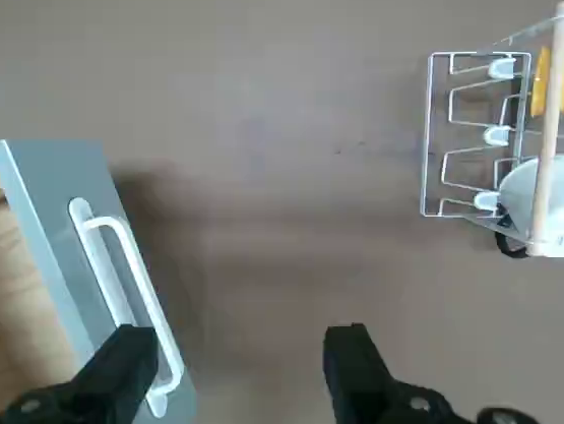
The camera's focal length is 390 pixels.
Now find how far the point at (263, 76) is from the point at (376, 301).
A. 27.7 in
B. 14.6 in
B
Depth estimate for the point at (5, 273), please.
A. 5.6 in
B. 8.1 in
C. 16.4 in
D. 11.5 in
C
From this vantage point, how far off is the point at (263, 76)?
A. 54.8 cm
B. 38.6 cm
A
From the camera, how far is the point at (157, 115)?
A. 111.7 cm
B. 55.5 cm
B
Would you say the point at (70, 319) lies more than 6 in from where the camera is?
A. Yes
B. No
A
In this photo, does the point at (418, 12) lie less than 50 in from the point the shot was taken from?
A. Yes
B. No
A
